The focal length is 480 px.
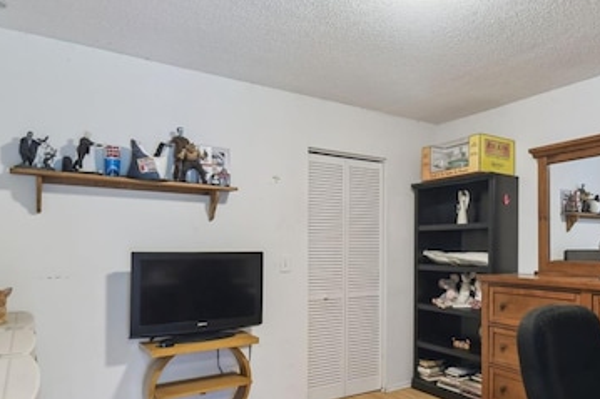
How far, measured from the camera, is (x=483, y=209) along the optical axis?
377 centimetres

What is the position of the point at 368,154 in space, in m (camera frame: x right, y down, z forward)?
(0.61, -0.38, 4.11)

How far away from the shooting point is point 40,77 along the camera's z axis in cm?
312

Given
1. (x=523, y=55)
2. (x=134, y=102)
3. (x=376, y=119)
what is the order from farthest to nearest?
1. (x=376, y=119)
2. (x=134, y=102)
3. (x=523, y=55)

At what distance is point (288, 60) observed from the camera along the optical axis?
320cm

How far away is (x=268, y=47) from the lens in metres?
3.02

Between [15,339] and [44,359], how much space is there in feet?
3.31

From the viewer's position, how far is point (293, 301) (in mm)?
3671

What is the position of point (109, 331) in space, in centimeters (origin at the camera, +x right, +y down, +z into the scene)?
(-113, 82, 312)

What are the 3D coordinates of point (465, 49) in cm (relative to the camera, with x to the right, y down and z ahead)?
(99, -89, 280)

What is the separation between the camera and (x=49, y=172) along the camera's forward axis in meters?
2.88

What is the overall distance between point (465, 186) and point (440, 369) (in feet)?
5.32

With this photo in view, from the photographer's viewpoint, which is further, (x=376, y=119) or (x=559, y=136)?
(x=376, y=119)

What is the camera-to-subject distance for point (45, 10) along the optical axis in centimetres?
281

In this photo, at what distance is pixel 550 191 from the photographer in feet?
10.7

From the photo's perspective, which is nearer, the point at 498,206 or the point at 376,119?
the point at 498,206

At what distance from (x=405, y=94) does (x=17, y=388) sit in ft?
10.0

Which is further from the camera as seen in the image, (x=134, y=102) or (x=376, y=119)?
(x=376, y=119)

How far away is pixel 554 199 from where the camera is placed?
3234 mm

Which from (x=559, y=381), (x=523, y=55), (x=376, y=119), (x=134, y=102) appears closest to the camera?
(x=559, y=381)

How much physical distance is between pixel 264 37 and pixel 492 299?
7.28ft

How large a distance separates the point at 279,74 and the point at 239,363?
1980mm

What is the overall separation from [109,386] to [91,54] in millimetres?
2009
